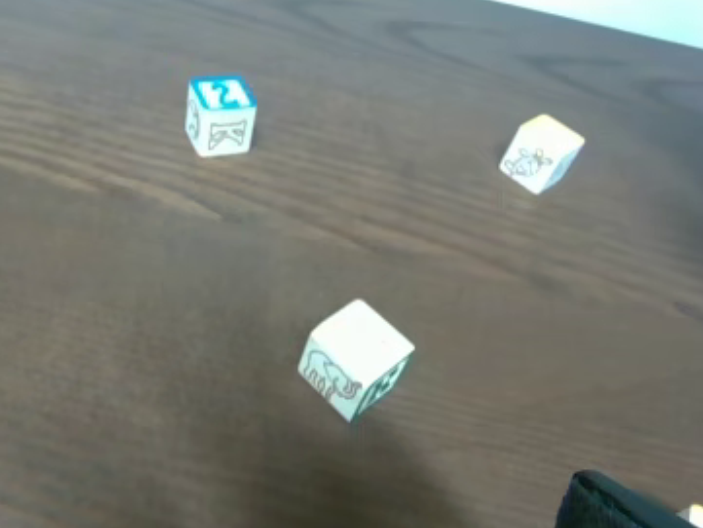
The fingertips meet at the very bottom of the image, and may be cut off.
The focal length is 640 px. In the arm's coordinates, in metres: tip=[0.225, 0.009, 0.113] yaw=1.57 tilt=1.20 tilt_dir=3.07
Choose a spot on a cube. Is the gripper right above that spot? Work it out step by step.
Cube: at (355, 359)
Spot straight below the gripper: below the image
Error right in the image ≈ 0.052 m
Error up in the image ≈ 0.097 m
Image right, in the arm's axes = (cos(yaw), sin(yaw)) = (cos(1.57), sin(1.57)) = (0.001, 1.000)
Image up, in the arm's axes = (-sin(yaw), cos(yaw)) = (-1.000, 0.001)
Move = error right * image right + error up * image up = 0.052 * (0.001, 1.000) + 0.097 * (-1.000, 0.001) = (-0.097, 0.052) m
Goal = tip + move = (0.225, 0.009) + (-0.097, 0.052) = (0.128, 0.061) m
Length of the move = sqrt((-0.097)^2 + 0.052^2) = 0.110 m
Lined up (within 0.02 m)? 0.110 >= 0.02, so no
